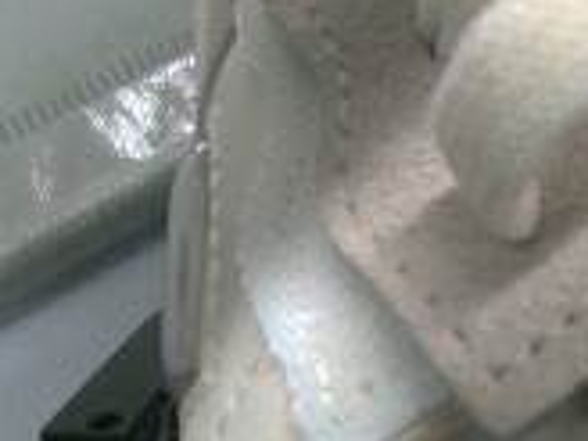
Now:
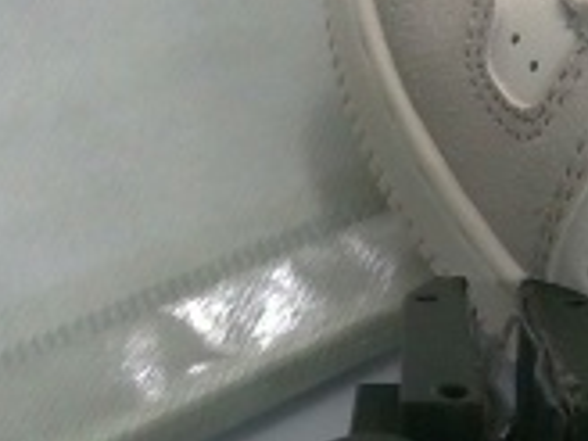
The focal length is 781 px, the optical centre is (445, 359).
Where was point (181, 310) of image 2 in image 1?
[79, 119]
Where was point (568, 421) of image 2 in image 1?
moved
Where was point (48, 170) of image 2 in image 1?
out of view
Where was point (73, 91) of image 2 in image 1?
out of view
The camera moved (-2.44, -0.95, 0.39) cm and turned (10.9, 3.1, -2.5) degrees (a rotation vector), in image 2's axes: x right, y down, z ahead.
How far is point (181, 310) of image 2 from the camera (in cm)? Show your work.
Match in image 1: (79, 119)
Lens distortion: small
Without the rotation = (79, 119) rotated by (-10.9, -3.1, 2.5) degrees = (50, 254)
Shift in x = 50 − 181 = -131 px
Pixels from centre = 50 − 445 = -395 px
Depth = (focal length × move right − pixels from centre × move ahead) ÷ shift = (781 × (-2.44) − (-395) × 0.39) ÷ (-131) = (-1905.64 − (-154.05)) ÷ (-131) = -1751.59 ÷ (-131) = 13.4 cm
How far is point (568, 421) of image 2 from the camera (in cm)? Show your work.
Match in image 1: it moved, so can't triangulate
Depth by eye ≈ 8.0 cm
